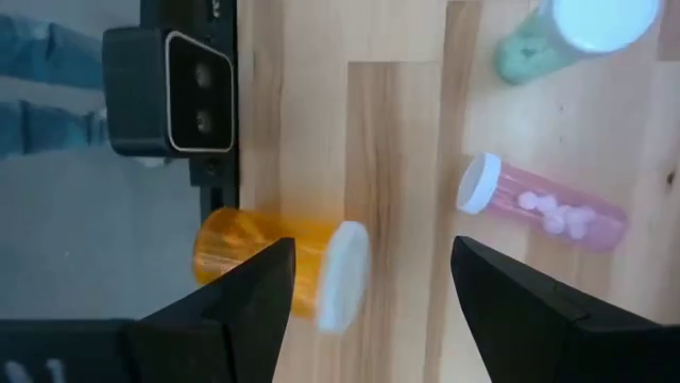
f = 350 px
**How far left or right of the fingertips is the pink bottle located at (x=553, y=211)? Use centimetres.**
Roughly 8.1 cm right for the pink bottle located at (x=553, y=211).

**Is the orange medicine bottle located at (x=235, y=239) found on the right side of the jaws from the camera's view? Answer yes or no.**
No

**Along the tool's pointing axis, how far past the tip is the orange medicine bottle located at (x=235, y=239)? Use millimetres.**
42 mm.

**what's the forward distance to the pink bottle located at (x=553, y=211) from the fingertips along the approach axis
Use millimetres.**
That'd be 42 mm.

